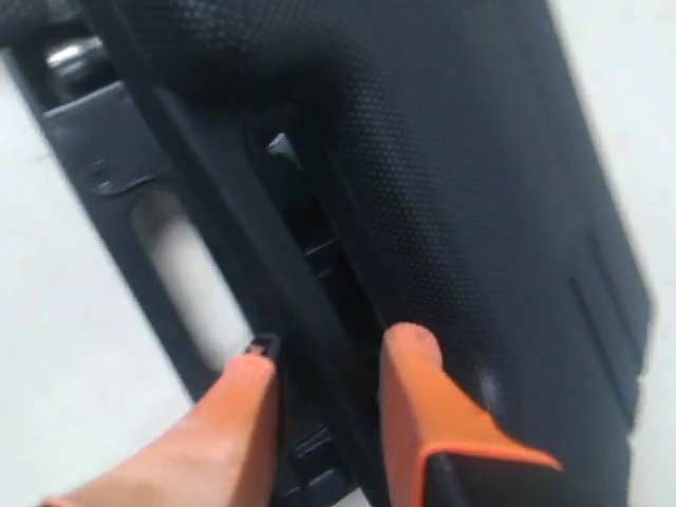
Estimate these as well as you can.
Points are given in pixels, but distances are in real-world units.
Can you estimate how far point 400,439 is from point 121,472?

About 49 mm

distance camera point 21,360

About 256 mm

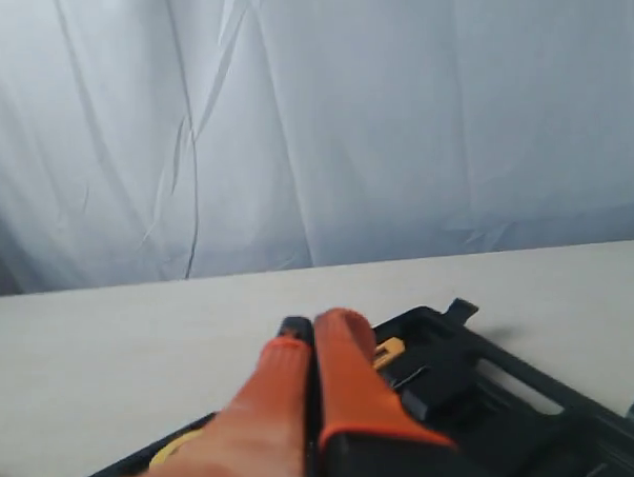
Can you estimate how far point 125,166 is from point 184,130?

About 136 mm

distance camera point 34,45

About 804 mm

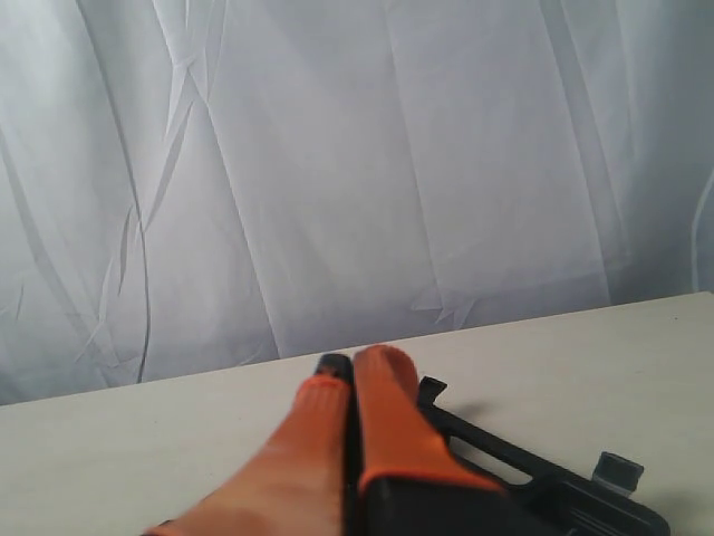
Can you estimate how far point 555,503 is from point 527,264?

About 417 mm

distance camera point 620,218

About 717 mm

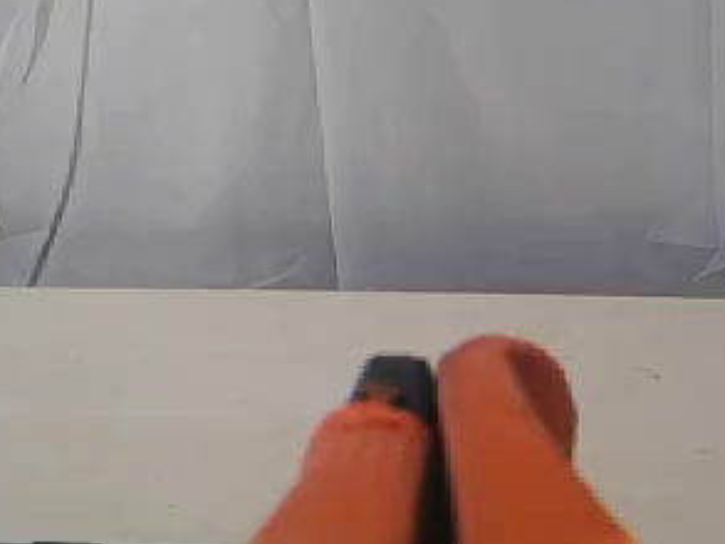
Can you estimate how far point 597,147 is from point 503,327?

About 161 mm

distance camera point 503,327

About 677 mm

